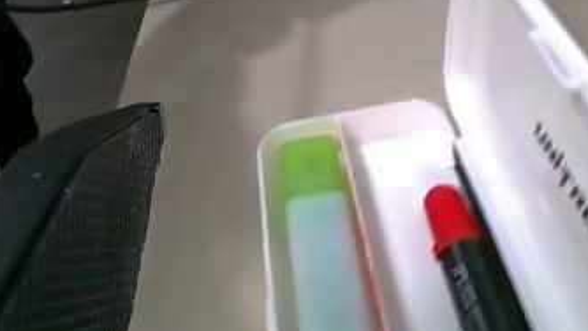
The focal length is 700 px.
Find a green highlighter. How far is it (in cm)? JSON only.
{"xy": [333, 319], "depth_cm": 24.8}
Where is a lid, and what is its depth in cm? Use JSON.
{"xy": [550, 148], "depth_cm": 22.1}
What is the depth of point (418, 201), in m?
0.283
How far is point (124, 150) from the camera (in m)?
0.085
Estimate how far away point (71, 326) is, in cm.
6.7
